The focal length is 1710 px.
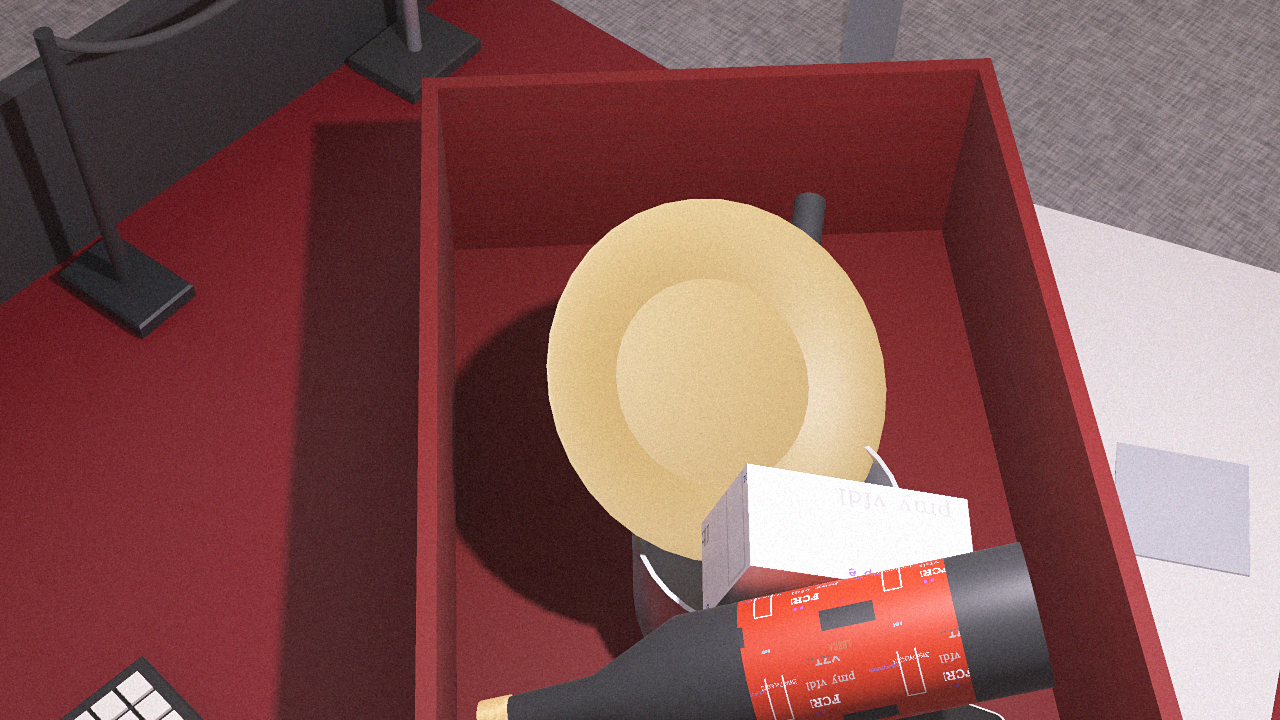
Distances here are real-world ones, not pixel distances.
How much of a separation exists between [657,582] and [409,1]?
59.4 centimetres

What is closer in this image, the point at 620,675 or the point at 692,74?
the point at 620,675

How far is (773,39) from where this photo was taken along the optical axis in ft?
8.574

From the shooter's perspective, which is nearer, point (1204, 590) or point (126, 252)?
point (1204, 590)

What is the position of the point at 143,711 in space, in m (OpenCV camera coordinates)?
(-0.306, 0.217, 1.053)

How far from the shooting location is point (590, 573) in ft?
3.723

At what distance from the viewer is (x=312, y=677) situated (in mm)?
1088

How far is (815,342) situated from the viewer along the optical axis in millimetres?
1096

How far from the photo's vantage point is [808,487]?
0.931 meters

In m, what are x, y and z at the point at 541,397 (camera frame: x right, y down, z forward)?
(-0.071, 0.027, 1.224)

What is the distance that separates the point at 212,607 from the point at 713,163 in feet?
1.553

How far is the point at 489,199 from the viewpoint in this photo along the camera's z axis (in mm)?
1268

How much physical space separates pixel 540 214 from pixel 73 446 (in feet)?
1.229

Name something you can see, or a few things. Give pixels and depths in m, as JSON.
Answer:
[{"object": "tile", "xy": [1185, 508], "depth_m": 1.176}]

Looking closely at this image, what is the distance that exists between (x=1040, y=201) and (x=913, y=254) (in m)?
1.163

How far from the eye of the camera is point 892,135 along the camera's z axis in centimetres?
124.5

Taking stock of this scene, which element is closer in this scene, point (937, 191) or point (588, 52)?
point (937, 191)

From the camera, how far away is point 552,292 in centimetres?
128.5
